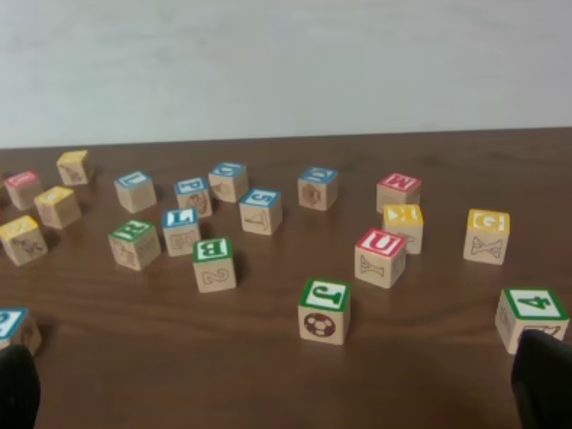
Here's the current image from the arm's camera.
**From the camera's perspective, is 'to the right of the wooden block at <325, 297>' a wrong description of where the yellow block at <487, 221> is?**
no

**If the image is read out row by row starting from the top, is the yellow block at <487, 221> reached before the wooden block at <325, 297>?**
yes

